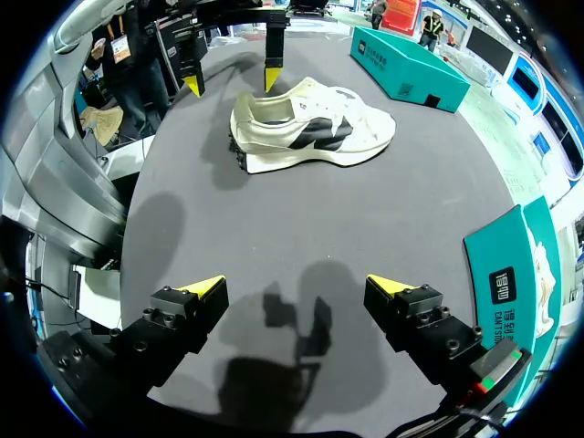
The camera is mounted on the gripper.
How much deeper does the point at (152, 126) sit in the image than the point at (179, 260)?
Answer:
30.1 inches
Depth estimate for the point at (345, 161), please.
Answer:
11.9 inches
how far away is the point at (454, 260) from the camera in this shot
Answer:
9.4 inches
